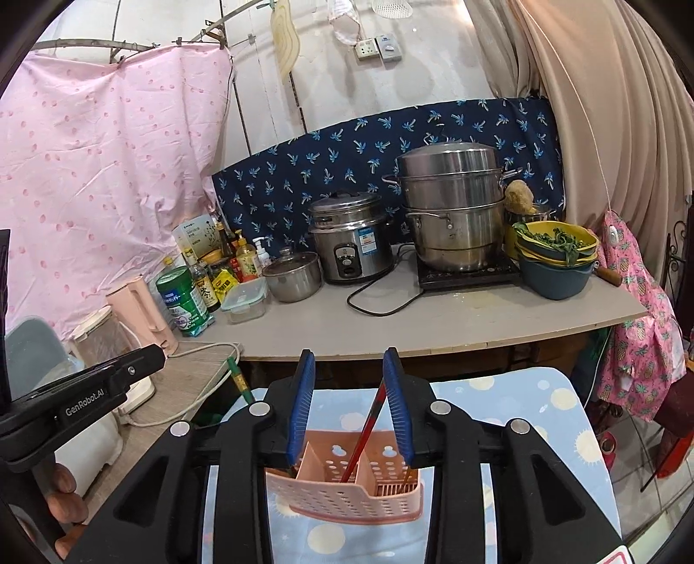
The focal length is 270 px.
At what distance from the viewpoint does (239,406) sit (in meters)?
0.516

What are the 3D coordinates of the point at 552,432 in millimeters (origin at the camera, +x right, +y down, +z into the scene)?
(311, 215, 278)

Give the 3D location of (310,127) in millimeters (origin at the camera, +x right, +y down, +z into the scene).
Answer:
(-160, -688, 974)

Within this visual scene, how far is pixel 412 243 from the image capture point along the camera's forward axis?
104.6 centimetres

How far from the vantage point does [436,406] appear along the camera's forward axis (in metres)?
0.075

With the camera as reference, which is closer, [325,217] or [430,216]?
[430,216]

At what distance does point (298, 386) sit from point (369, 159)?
37.81 inches

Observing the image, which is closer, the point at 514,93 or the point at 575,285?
the point at 575,285

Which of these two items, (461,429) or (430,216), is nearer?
(461,429)

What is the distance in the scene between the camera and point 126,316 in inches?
20.26

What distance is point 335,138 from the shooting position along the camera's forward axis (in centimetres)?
88.1

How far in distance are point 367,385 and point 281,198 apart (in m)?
0.816

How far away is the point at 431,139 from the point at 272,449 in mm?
1006

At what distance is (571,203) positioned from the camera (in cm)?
66.9

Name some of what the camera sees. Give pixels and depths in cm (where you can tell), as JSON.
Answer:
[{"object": "pink dotted sheet", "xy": [100, 165]}, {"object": "stacked steel steamer", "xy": [451, 204], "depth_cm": 57.5}, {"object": "pale wall", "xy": [434, 65]}, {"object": "small lidded pot", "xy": [293, 273], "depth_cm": 79.3}, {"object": "beige curtain", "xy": [616, 130]}, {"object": "navy leaf-print cloth", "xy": [347, 165], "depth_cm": 92.5}]

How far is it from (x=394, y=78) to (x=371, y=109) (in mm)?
175

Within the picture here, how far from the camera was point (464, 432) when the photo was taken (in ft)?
0.210

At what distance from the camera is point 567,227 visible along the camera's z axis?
0.553 m
